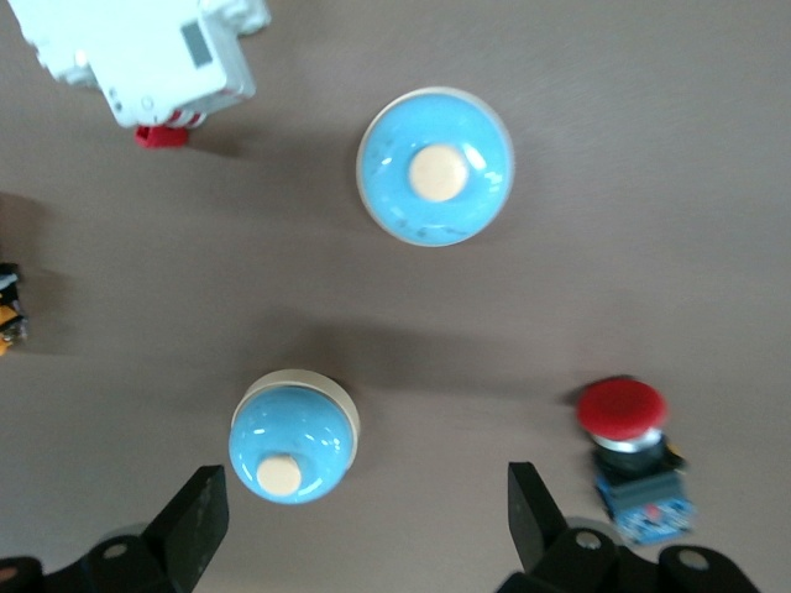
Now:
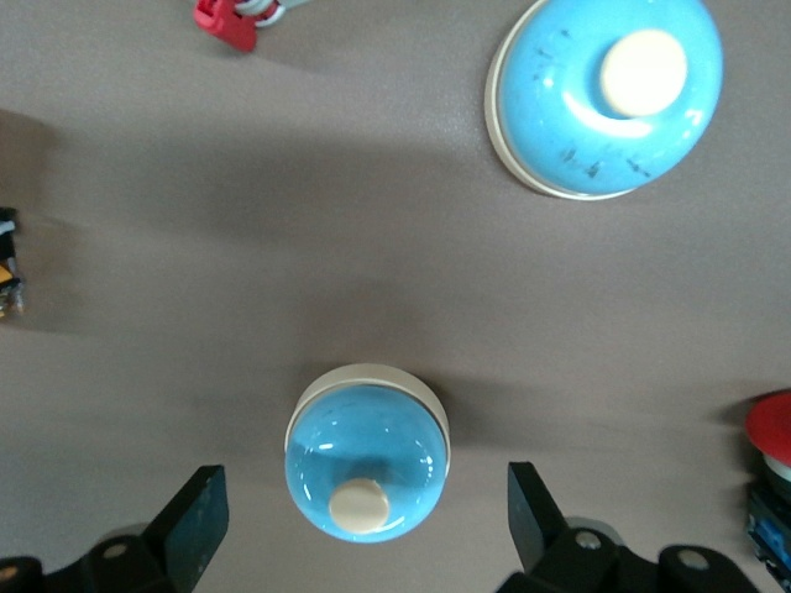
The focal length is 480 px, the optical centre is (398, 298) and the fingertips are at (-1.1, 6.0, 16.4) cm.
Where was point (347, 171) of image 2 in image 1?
[263, 228]
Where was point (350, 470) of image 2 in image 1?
[274, 449]
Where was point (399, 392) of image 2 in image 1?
[312, 390]
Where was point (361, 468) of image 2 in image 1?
[281, 447]
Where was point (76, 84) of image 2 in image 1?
[56, 172]
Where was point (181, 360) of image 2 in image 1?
[150, 371]
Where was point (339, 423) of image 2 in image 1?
[268, 414]
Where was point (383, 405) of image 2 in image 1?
[300, 401]
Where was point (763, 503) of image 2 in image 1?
[596, 465]
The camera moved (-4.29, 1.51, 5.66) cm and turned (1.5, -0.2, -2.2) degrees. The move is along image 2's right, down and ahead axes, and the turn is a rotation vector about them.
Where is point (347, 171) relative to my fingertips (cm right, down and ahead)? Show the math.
Match in image 1: (263, 228)
Lens distortion: small
Corrected for the turn = (263, 228) rotated by (-1.5, 0.2, 2.2) degrees = (268, 236)
Shift in x = 268 - 347 = -79 px
Pixels from centre = 268 - 398 = -130 px
Depth = (focal length × move right - pixels from centre × move ahead) / shift = (480 × (-4.29) - (-130) × 5.66) / (-79) = (-2059.2 - (-735.8)) / (-79) = -1323.4 / (-79) = 16.8 cm
Right of the camera = (x - centre x) × depth / focal length = (347 - 398) × 16.8 / 480 = -1.8 cm
Down from the camera = (y - centre y) × depth / focal length = (171 - 298) × 16.8 / 480 = -4.4 cm
Offset = (right, down, depth) - fingertips = (-1.8, -4.4, 16.8) - (-1.1, 6.0, 16.4) = (-0.7, -10.4, 0.4) cm
Between the fingers? no
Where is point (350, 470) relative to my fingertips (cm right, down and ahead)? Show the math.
Match in image 1: (274, 449)
Lens distortion: small
Corrected for the turn = (274, 449) rotated by (-1.5, 0.2, 2.2) degrees = (269, 458)
Shift in x = 269 - 350 = -81 px
Pixels from centre = 269 - 398 = -129 px
Depth = (focal length × move right - pixels from centre × move ahead) / shift = (480 × (-4.29) - (-129) × 5.66) / (-81) = (-2059.2 - (-730.14)) / (-81) = -1329.06 / (-81) = 16.4 cm
Right of the camera = (x - centre x) × depth / focal length = (350 - 398) × 16.4 / 480 = -1.6 cm
Down from the camera = (y - centre y) × depth / focal length = (470 - 298) × 16.4 / 480 = 5.9 cm
Offset = (right, down, depth) - fingertips = (-1.6, 5.9, 16.4) - (-1.1, 6.0, 16.4) = (-0.5, -0.1, 0.0) cm
Between the fingers? yes
